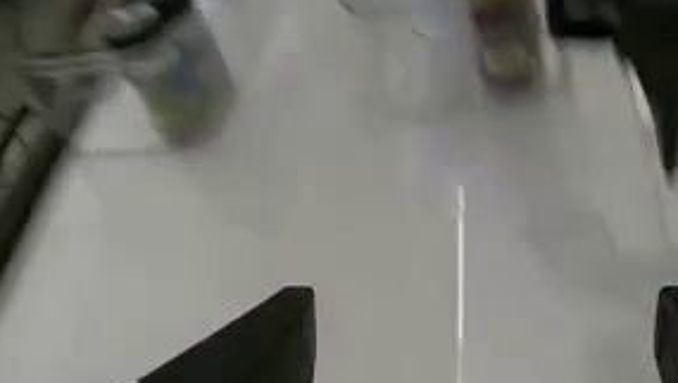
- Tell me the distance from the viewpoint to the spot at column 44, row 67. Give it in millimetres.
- It's roughly 611 millimetres from the lens.
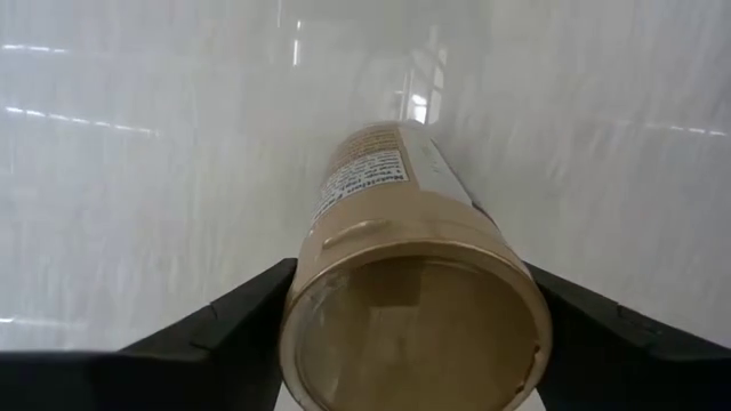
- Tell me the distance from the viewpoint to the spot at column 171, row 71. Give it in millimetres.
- It's roughly 171 millimetres from the lens.
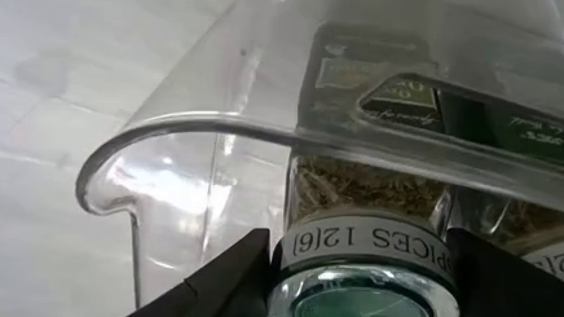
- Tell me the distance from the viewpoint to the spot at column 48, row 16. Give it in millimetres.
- It's roughly 172 millimetres from the lens.
